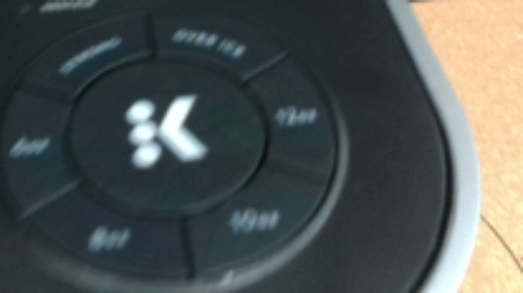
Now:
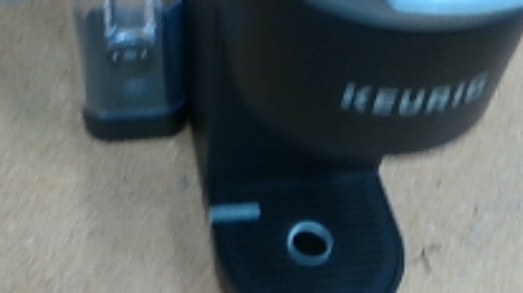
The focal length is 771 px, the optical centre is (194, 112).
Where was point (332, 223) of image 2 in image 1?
out of view
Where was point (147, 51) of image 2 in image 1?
out of view
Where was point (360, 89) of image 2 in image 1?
out of view
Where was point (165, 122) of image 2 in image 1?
hidden
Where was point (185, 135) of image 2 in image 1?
out of view
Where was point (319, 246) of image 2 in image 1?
out of view
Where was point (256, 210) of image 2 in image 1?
out of view
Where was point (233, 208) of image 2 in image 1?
out of view
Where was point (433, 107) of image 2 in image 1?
out of view
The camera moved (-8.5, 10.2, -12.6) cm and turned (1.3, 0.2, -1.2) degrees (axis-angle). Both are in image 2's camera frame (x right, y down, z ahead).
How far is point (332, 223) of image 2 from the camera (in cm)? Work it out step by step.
Same point in image 1: out of view, so can't triangulate
Estimated depth ≈ 49.8 cm
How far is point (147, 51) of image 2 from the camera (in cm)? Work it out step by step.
Same point in image 1: out of view, so can't triangulate
Estimated depth ≈ 51.9 cm
